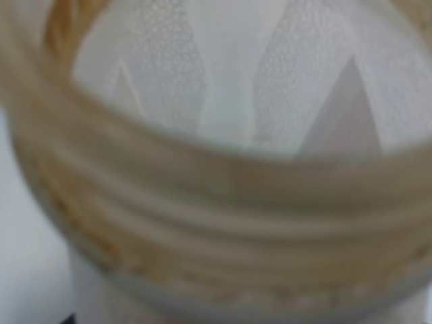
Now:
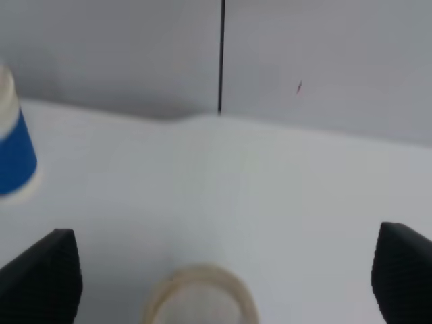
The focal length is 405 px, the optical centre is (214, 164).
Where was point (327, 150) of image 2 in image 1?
out of view
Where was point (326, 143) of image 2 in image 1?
out of view
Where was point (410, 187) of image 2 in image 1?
out of view
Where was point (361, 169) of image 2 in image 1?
out of view
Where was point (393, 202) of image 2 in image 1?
out of view
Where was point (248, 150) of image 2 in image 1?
out of view
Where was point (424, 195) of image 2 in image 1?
out of view
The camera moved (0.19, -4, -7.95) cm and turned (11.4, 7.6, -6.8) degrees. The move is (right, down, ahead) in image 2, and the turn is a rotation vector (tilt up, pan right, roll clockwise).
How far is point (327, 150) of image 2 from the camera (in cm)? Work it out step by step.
Match in image 1: out of view, so can't triangulate
Depth by eye ≈ 39.4 cm
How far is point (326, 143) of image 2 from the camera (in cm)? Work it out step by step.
Match in image 1: out of view, so can't triangulate
Depth by eye ≈ 40.0 cm
